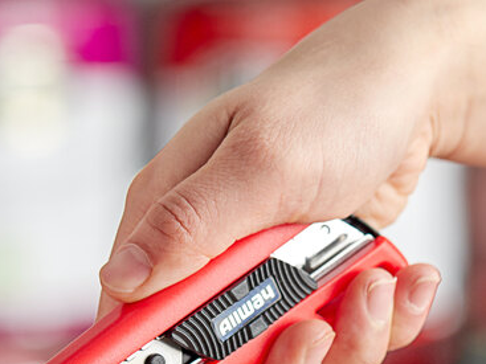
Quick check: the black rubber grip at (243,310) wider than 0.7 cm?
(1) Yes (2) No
(1)
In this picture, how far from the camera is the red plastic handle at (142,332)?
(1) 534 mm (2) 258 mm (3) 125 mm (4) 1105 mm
(1)
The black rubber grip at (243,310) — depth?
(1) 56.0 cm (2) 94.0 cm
(1)
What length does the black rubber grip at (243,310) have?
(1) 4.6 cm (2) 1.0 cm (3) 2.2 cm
(1)
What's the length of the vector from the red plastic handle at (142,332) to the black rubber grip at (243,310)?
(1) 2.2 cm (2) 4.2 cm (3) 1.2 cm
(2)
